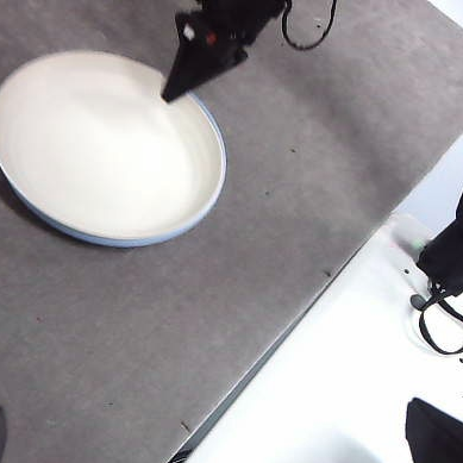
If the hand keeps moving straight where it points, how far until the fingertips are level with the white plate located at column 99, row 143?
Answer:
~425 millimetres.
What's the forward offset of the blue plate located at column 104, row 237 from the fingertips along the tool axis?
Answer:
~336 millimetres.
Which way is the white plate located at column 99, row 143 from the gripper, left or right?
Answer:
Left.
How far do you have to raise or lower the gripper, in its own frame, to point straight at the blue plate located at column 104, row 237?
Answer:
50 millimetres down.
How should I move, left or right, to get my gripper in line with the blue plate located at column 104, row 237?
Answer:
Left.
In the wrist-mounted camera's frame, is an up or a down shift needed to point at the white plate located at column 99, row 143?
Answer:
Up.
